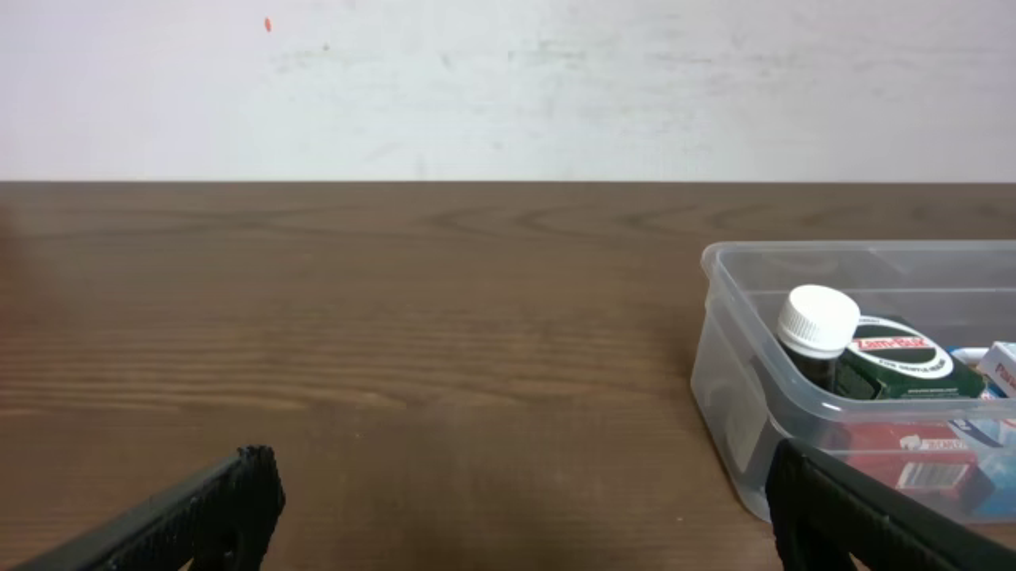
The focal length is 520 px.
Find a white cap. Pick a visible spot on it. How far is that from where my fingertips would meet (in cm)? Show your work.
Where the fingertips would meet: pixel (507, 469), depth: about 9.5 cm
White cap: pixel (816, 325), depth: about 22.4 cm
Forward = object depth - fingertip depth = 22.4 - 9.5 = 12.9 cm
Right of the fingertips: about 13.4 cm
Down from the fingertips: about -1.7 cm
Total distance = sqrt(forward^2 + right^2 + down^2) = sqrt(12.9^2 + 13.4^2 + (-1.7)^2) = 18.7 cm
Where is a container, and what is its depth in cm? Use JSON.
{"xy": [937, 283], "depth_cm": 32.6}
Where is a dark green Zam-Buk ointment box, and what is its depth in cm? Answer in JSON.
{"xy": [894, 365], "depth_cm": 26.3}
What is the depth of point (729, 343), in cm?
27.2
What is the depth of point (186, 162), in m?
0.58
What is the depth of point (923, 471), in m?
0.23
